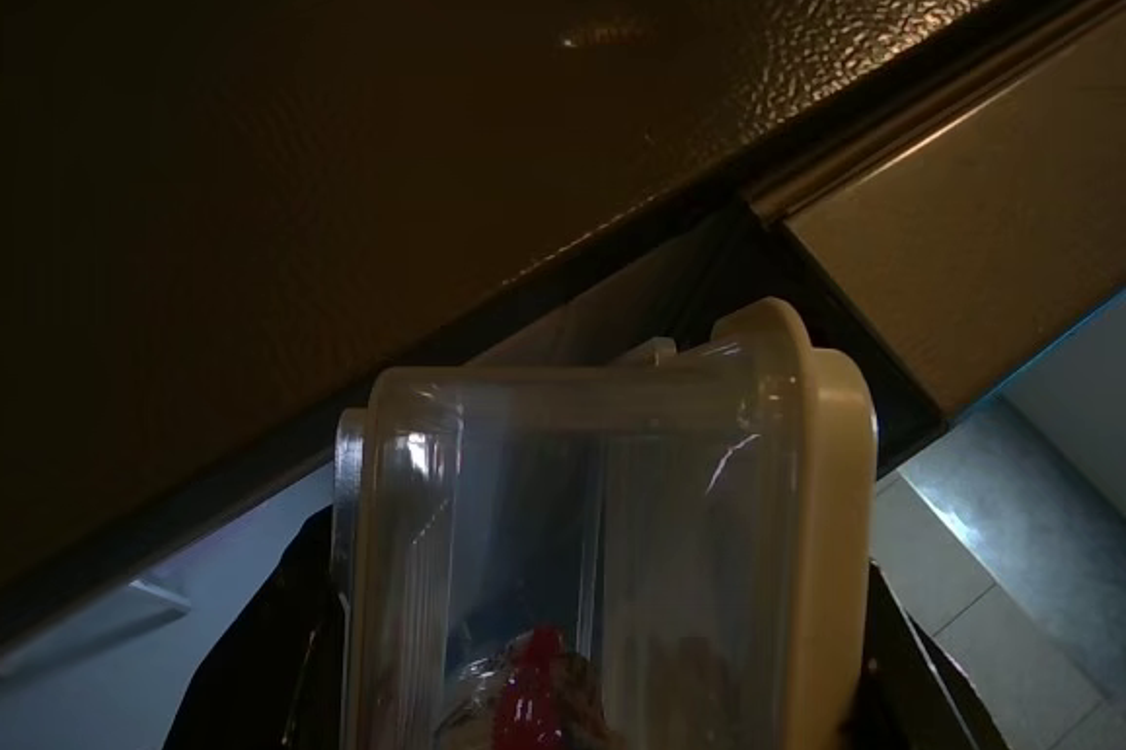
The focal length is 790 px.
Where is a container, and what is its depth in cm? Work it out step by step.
Location: (733, 583)
Opposite edges: (354, 584), (864, 605)
Apparent size = √((864 - 354)² + (605 - 584)²) = 510 px
Actual size ≈ 5.0 cm
Depth = focal length · actual size / apparent size = 790 · 5.0 / 510 = 7.7 cm
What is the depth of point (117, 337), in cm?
15.7
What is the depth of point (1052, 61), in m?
0.209
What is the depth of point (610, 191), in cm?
18.0
